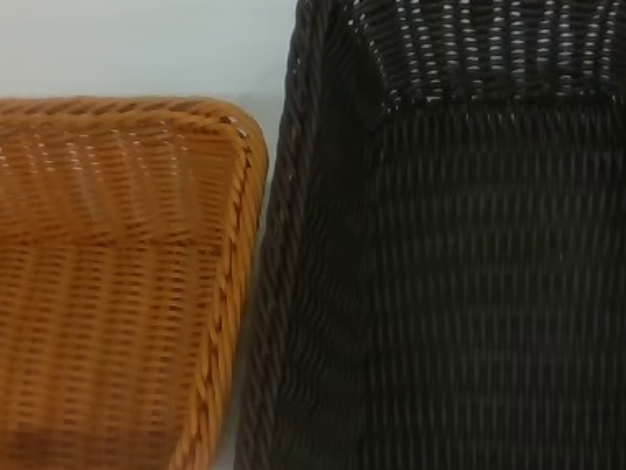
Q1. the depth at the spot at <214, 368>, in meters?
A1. 0.407 m

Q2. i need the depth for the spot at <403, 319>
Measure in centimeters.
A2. 48.5 cm

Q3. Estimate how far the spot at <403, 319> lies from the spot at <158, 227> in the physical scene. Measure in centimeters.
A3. 14.4 cm

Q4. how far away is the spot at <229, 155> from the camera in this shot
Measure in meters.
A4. 0.473 m

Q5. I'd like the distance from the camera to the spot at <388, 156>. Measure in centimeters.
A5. 52.8 cm

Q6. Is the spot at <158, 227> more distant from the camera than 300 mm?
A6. Yes

